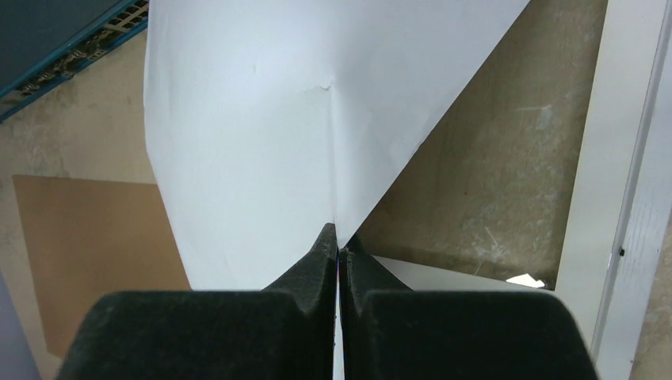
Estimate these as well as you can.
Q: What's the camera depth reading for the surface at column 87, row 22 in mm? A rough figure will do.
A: 327 millimeters
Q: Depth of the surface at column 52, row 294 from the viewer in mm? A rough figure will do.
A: 540 millimeters
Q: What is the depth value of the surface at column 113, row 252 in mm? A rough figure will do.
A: 450 millimeters
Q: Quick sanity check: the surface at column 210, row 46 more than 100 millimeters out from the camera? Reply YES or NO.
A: YES
